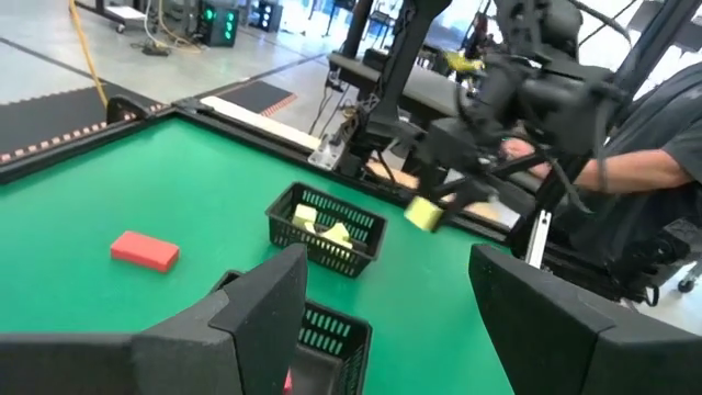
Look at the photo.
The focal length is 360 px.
Let me know the length of the salmon-red bar located at (137, 248). In mm, please.
69mm.
depth from camera for the salmon-red bar located at (137, 248)
In mm, please.
401mm.
Set the gripper width for the salmon-red bar located at (137, 248): how wide is it (mm)?
34mm.
